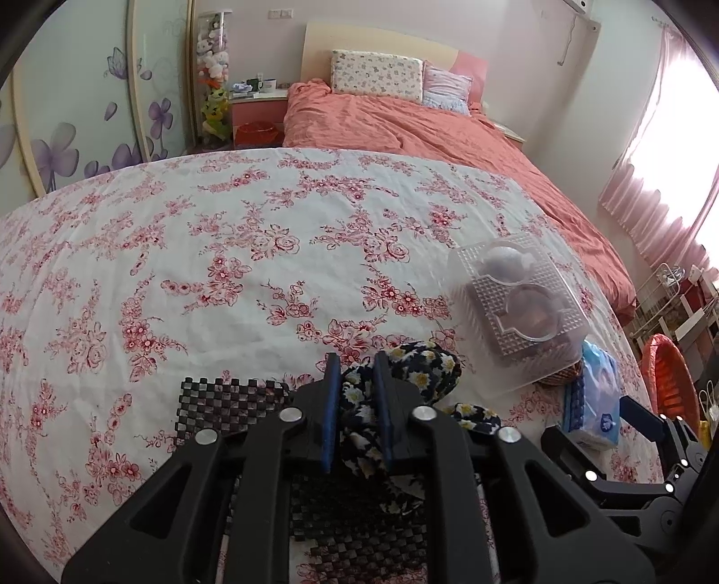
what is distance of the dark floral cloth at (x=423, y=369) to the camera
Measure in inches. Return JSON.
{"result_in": 4.2}
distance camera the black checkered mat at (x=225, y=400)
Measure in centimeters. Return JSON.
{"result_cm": 11.4}
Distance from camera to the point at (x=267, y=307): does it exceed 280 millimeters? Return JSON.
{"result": false}
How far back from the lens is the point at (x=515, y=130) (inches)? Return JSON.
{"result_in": 85.0}
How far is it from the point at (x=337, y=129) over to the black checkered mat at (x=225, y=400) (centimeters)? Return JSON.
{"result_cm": 118.3}
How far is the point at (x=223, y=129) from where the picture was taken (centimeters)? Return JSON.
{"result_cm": 163.3}
